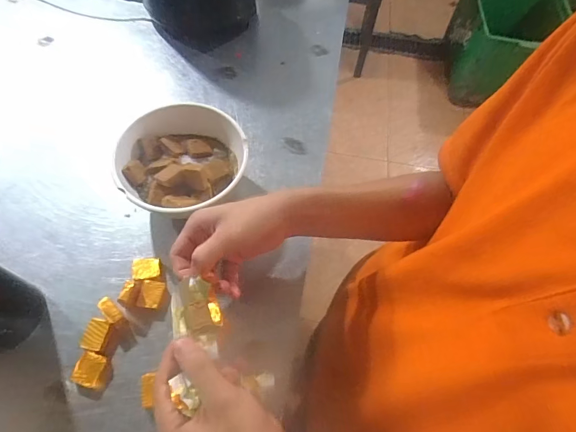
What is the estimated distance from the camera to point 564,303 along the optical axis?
20.2cm

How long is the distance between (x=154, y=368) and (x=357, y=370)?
0.22 meters

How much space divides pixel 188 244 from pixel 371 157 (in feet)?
5.11

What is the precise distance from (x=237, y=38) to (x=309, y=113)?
20.0cm

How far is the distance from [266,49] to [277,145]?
19.9 cm

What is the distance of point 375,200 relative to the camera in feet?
1.34

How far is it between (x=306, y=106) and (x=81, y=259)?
36.7 cm

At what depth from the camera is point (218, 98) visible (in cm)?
56.1

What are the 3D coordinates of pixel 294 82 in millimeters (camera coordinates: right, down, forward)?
(11, -211, 587)

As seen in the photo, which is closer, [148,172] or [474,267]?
[474,267]

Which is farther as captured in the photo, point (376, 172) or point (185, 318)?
point (376, 172)

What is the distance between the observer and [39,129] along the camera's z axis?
1.785ft

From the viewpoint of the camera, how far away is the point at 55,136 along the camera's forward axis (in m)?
0.54

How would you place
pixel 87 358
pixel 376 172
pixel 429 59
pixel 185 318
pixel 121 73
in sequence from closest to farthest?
pixel 185 318 → pixel 87 358 → pixel 121 73 → pixel 376 172 → pixel 429 59

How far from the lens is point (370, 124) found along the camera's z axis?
1915mm

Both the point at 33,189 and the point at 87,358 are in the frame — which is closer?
the point at 87,358

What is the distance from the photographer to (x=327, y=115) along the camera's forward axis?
54.8cm

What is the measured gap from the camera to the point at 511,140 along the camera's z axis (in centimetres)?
30.3

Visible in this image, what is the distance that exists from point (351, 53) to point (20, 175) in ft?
6.21

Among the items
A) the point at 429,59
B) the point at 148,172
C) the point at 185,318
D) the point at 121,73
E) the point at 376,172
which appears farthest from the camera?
the point at 429,59

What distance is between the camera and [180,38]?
1.979 feet

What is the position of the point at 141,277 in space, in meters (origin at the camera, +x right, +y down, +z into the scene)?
(-0.164, 0.069, 0.415)

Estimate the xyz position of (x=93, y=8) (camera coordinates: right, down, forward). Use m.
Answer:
(-0.328, -0.350, 0.625)
